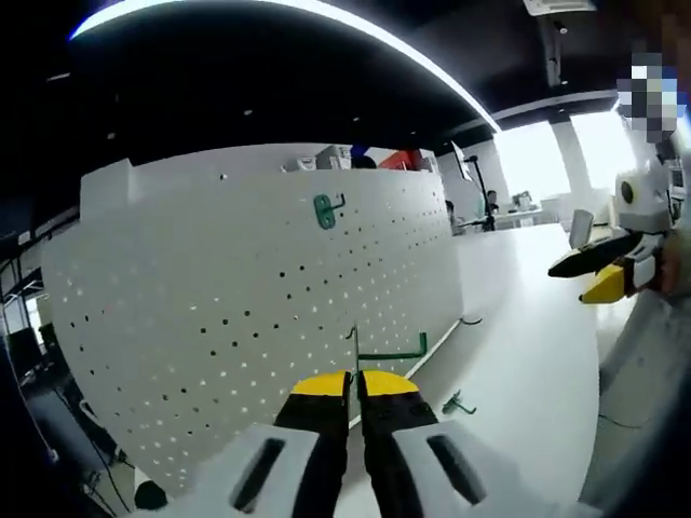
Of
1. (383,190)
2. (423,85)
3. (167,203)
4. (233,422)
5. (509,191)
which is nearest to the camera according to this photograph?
(167,203)

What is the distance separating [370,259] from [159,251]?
0.268m

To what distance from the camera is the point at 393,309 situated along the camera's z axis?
35.5cm

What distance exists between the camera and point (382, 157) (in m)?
4.360

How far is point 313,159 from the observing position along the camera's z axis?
269.1 centimetres

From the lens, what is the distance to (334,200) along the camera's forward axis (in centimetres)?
29.0

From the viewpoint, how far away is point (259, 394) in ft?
0.697

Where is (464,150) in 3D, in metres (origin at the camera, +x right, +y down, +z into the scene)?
(2.968, -2.936, 4.831)

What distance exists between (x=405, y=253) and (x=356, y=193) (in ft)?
0.441

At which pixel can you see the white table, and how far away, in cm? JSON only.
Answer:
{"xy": [528, 345], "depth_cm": 31.8}

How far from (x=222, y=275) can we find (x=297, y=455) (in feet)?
0.643

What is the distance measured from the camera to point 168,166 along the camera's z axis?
1.873 m

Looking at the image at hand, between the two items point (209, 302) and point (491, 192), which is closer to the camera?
point (209, 302)

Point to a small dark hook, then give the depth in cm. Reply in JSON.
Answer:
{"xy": [471, 323], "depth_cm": 48.9}

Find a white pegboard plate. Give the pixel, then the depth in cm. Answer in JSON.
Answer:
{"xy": [249, 291], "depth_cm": 21.8}

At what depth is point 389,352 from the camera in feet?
1.137

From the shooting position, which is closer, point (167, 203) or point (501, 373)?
point (167, 203)

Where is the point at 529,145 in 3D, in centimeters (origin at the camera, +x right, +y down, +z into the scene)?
(429.8, -284.9, 361.5)

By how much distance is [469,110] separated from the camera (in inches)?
128.18

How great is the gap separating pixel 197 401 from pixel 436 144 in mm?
5628
